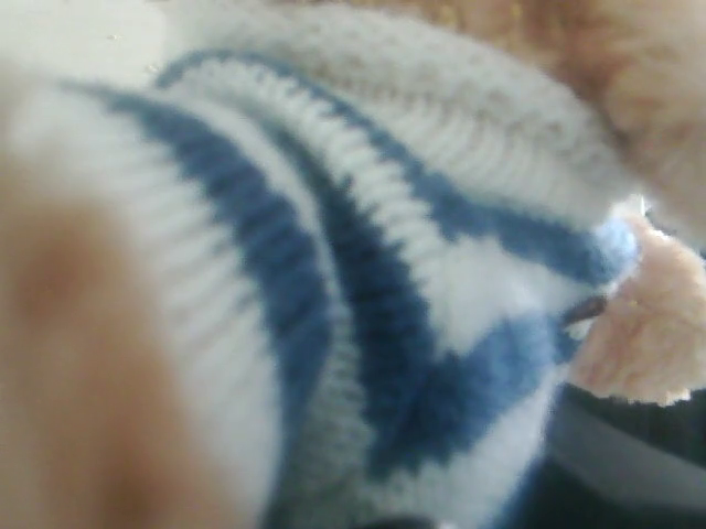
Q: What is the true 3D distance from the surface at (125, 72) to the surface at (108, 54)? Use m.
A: 0.009 m
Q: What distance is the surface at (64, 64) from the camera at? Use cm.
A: 21.5 cm
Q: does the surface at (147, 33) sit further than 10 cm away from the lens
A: Yes
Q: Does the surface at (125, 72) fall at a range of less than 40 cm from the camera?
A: Yes
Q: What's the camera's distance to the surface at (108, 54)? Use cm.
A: 23.0 cm
